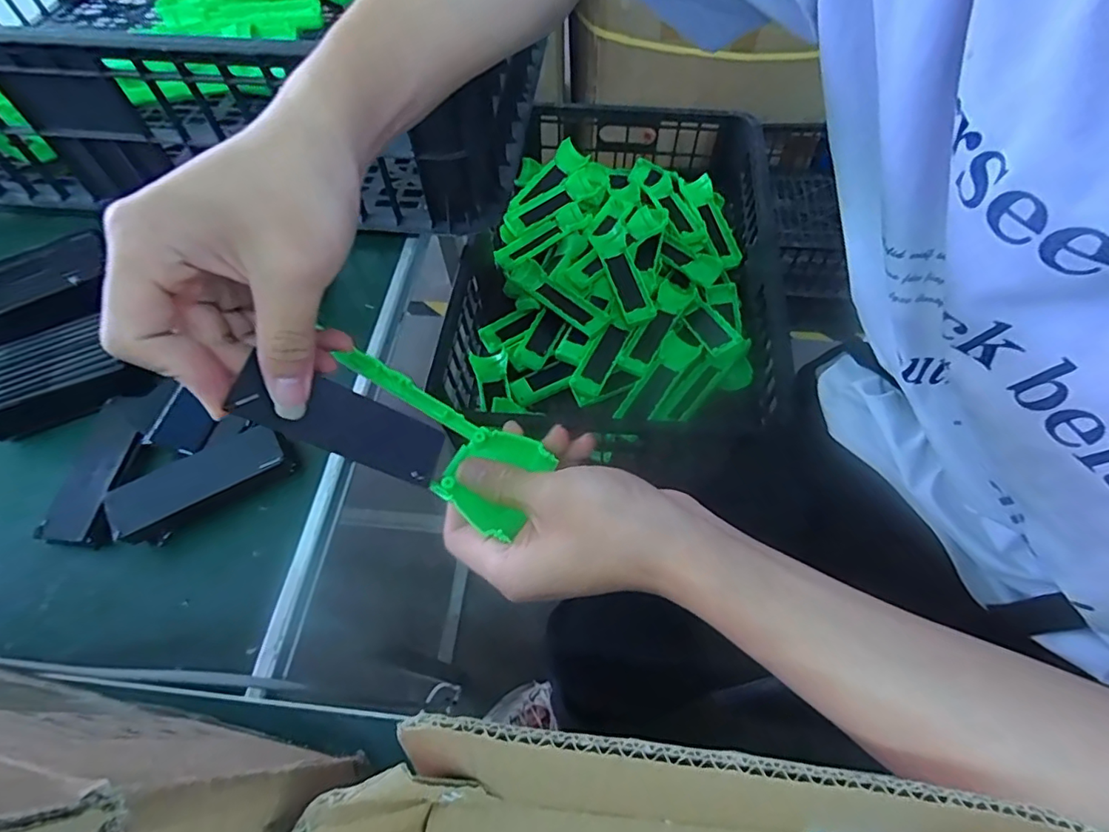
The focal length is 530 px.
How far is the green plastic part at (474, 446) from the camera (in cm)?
26.9
